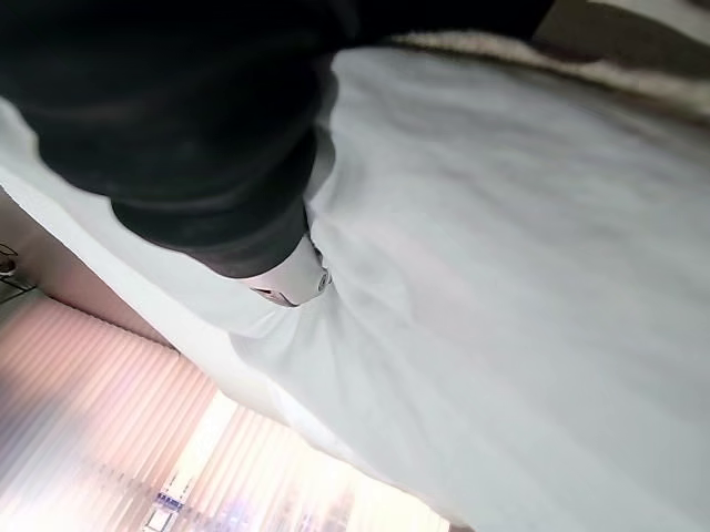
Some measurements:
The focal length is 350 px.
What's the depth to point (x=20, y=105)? Roughly 7.1 centimetres.
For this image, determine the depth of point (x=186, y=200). 8.7 centimetres or so.
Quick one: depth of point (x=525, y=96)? Estimated at 8.1 centimetres.
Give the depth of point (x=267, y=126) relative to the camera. The depth is 8.1 centimetres.
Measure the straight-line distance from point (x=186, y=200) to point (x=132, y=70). ~3.0 centimetres
